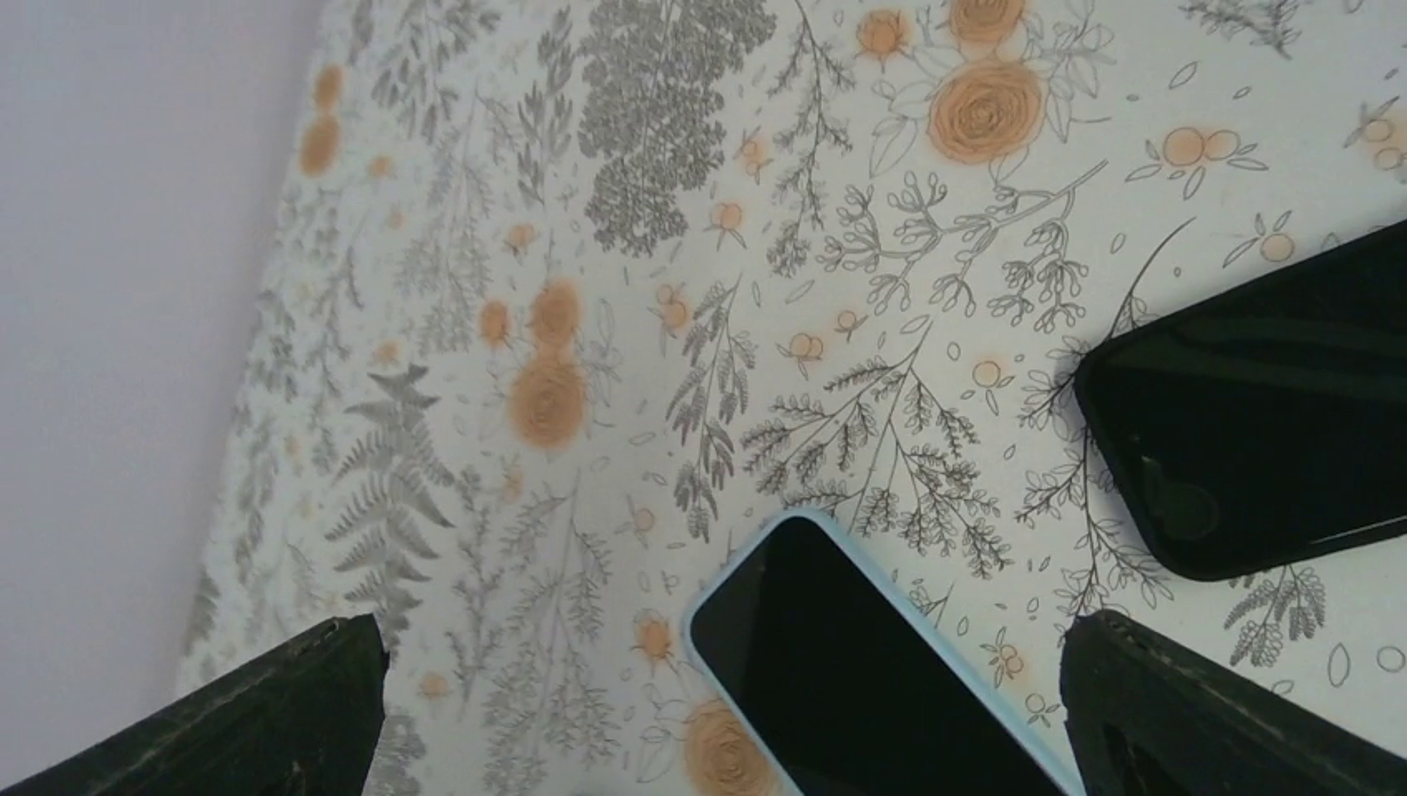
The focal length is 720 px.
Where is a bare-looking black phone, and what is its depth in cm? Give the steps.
Pixel: (1270, 423)
Opposite edges: (1233, 289), (1336, 551)
Span in pixels = √((1336 - 1233)² + (551 - 289)²) = 282 px
Actual span ≈ 7.7 cm
Depth = focal length × actual span / span in pixels = 720 × 7.7 / 282 = 19.7 cm
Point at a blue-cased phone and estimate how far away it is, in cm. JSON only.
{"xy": [863, 680], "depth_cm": 24.3}
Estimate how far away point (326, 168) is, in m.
0.45
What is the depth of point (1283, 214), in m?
0.21
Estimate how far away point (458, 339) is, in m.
0.37
